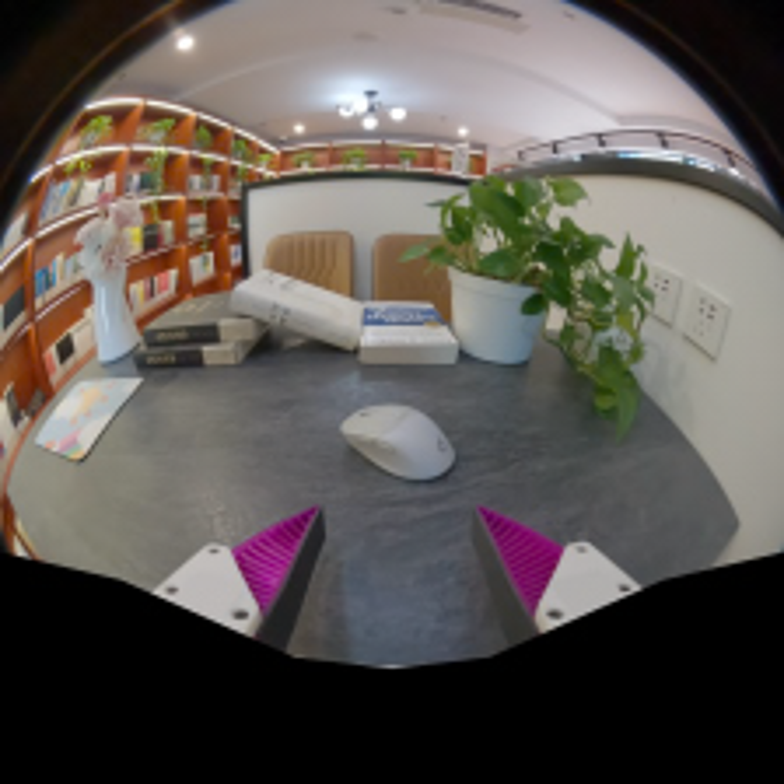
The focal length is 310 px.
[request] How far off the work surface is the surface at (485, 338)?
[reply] About 4.0 cm
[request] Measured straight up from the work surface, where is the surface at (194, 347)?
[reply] About 3.2 cm
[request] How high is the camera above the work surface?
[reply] About 20.0 cm
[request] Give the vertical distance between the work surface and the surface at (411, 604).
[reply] About 0.0 cm
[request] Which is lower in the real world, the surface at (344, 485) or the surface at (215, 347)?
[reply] The surface at (344, 485)
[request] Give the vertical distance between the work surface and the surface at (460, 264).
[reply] About 13.9 cm
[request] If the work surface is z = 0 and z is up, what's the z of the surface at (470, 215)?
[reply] About 21.4 cm
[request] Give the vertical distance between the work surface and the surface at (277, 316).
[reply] About 6.3 cm
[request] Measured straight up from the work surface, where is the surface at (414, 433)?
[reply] About 3.4 cm
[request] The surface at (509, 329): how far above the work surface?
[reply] About 6.2 cm
